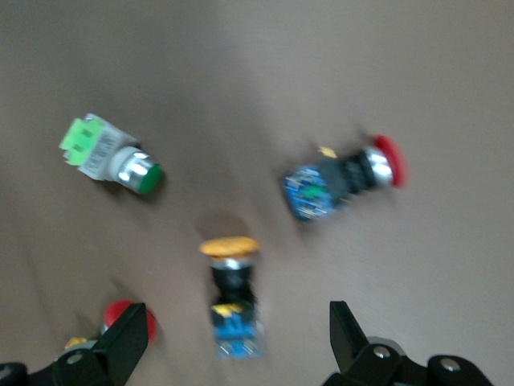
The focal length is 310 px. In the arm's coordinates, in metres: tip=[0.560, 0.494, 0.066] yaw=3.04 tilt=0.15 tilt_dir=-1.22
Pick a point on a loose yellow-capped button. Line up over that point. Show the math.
Loose yellow-capped button: at (231, 289)
Spot straight below the gripper: (245, 286)
Gap right in the image ≈ -0.009 m
Gap up in the image ≈ -0.001 m
Image right, in the arm's axes = (cos(yaw), sin(yaw)) = (cos(3.04), sin(3.04)) = (-0.995, 0.101)
Image up, in the arm's axes = (-sin(yaw), cos(yaw)) = (-0.101, -0.995)
Move = gap right × image right + gap up × image up = -0.009 × (-0.995, 0.101) + (-0.001) × (-0.101, -0.995) = (0.009, 0.000) m
Target = tip + move = (0.560, 0.494) + (0.009, 0.000) = (0.569, 0.494) m
Distance to move = √(0.009² + 0.000²) = 0.009 m
Lined up before moving (within 0.02 m)? 0.009 < 0.02, so yes
